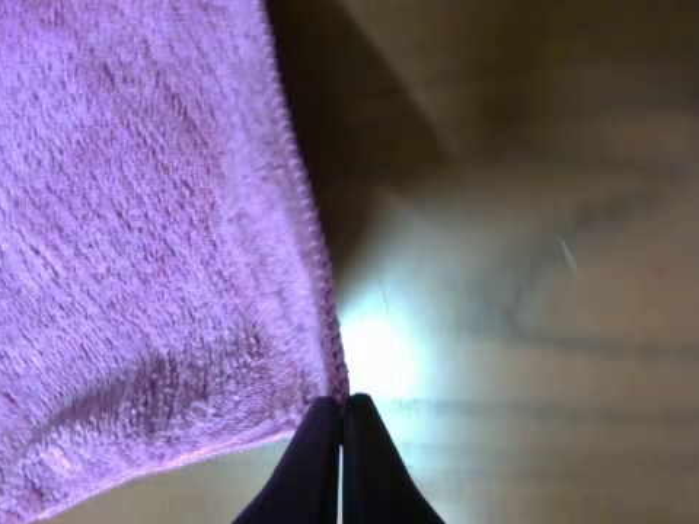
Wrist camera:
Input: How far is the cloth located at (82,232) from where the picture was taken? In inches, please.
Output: That's 5.8 inches.
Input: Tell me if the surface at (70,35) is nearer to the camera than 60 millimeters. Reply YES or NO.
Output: NO
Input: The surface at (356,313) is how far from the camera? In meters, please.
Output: 0.146 meters.
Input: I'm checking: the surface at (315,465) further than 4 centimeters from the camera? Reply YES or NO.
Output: YES
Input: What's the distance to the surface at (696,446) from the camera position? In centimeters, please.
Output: The depth is 14.4 centimeters.
